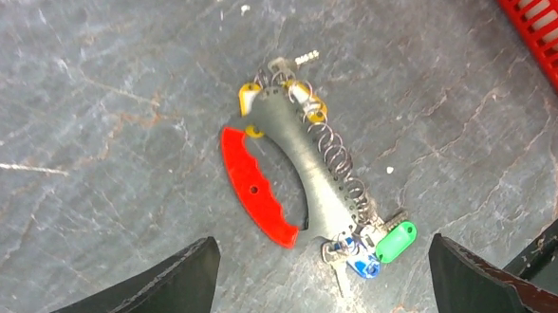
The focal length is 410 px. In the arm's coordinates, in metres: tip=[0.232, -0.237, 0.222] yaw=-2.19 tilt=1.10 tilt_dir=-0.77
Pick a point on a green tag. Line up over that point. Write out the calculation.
Green tag: pixel (399, 238)
Where the gripper would land: (257, 267)
Gap right in the picture ~ 0.131 m
Gap up in the picture ~ 0.027 m
Picture right, in the arm's axes = (cos(yaw), sin(yaw)) = (cos(-2.19), sin(-2.19)) = (-0.580, -0.814)
Picture up, in the arm's axes = (-sin(yaw), cos(yaw)) = (0.814, -0.580)
Move = gap right * picture right + gap up * picture up = 0.131 * (-0.580, -0.814) + 0.027 * (0.814, -0.580) = (-0.054, -0.122) m
Goal = tip + move = (0.232, -0.237) + (-0.054, -0.122) = (0.178, -0.359) m
Length of the move = sqrt((-0.054)**2 + (-0.122)**2) = 0.133 m
Already lined up (within 0.02 m)? 0.133 >= 0.02, so no
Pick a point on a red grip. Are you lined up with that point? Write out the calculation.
Red grip: pixel (251, 185)
Where the gripper would land: (257, 267)
Gap right in the picture ~ -0.009 m
Gap up in the picture ~ 0.069 m
Picture right, in the arm's axes = (cos(yaw), sin(yaw)) = (cos(-2.19), sin(-2.19)) = (-0.580, -0.814)
Picture up, in the arm's axes = (-sin(yaw), cos(yaw)) = (0.814, -0.580)
Move = gap right * picture right + gap up * picture up = -0.009 * (-0.580, -0.814) + 0.069 * (0.814, -0.580) = (0.061, -0.033) m
Goal = tip + move = (0.232, -0.237) + (0.061, -0.033) = (0.293, -0.270) m
Length of the move = sqrt(0.061**2 + (-0.033)**2) = 0.069 m
Lined up (within 0.02 m)? 0.069 >= 0.02, so no
